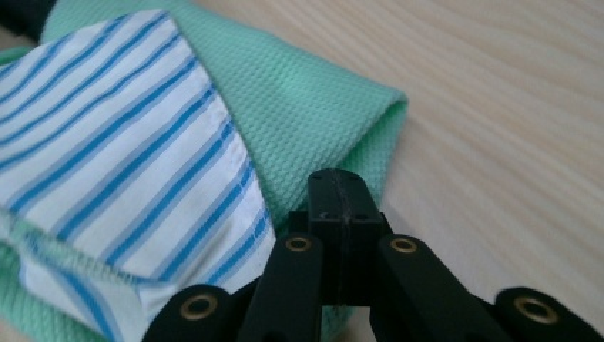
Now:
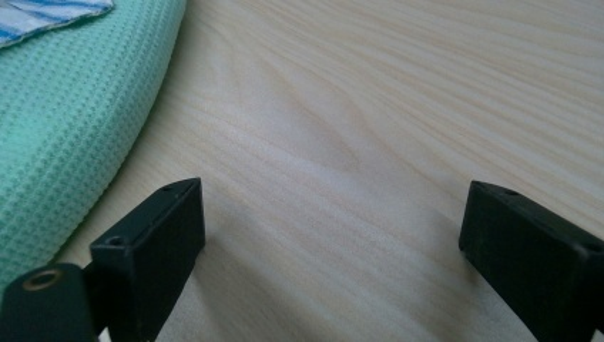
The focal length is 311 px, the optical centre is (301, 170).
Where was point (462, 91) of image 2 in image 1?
[536, 201]
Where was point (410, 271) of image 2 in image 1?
out of view
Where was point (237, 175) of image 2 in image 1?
hidden
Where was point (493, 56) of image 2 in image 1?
[585, 158]
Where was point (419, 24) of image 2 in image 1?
[501, 102]
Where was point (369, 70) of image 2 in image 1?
[433, 156]
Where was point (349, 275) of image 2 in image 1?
out of view
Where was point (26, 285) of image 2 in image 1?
on the gripper
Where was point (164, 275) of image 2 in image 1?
on the gripper
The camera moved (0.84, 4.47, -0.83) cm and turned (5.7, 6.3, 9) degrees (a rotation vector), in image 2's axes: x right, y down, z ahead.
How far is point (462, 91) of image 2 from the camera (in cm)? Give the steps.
Match in image 1: (536, 201)
Lens distortion: small
With the camera's turn undone = (536, 201) rotated by (-5.7, -6.3, -9) degrees = (492, 197)
Disparity in y = 197 − 91 = 106 px
Pixels from centre = 197 − 170 = 27 px
Depth = (focal length × move down − pixels from centre × move ahead) / disparity = (311 × 4.47 − 27 × (-0.83)) / 106 = (1390.17 − (-22.41)) / 106 = 1412.58 / 106 = 13.3 cm
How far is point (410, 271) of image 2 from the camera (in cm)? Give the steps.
Match in image 1: out of view, so can't triangulate
Estimated depth ≈ 9.8 cm
